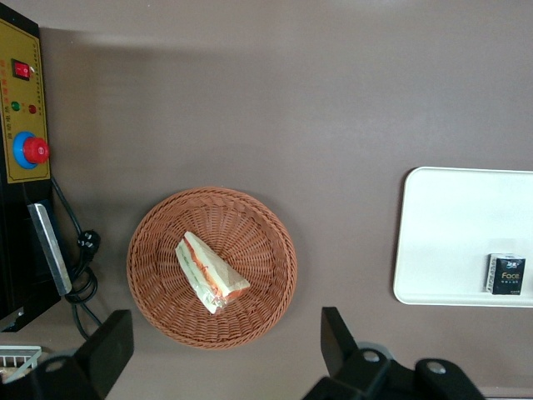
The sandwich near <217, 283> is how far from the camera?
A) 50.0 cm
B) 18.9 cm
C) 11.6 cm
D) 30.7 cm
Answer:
A)
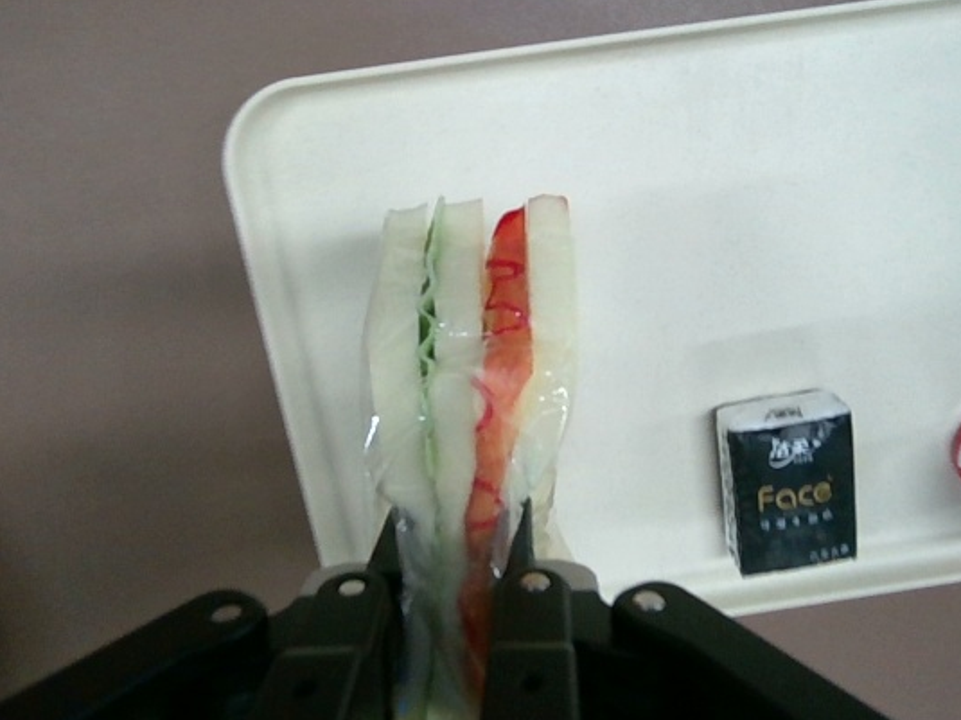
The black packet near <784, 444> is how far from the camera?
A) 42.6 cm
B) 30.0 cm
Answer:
B)
